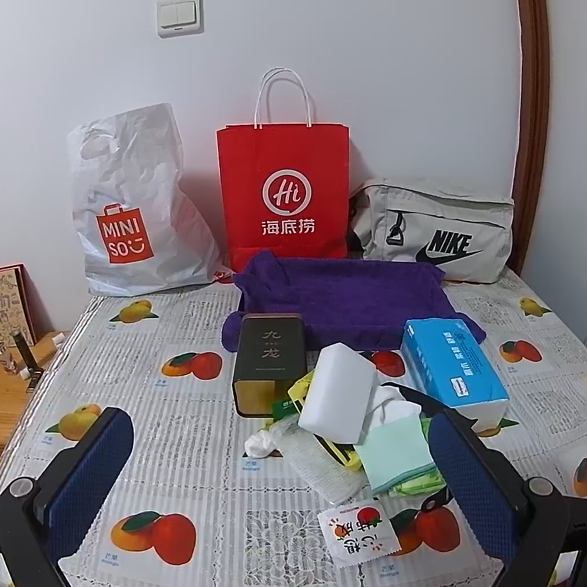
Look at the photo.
Looking at the blue tissue pack, would the red paper bag located at (282, 174) have to come closer to the camera or go farther from it to end up there? -> Closer.
To put the blue tissue pack where the purple towel located at (356, 303) is, should it go right or left in the photo? -> Left.
with the red paper bag located at (282, 174) as reference, is the purple towel located at (356, 303) up or down in the image -> Down.
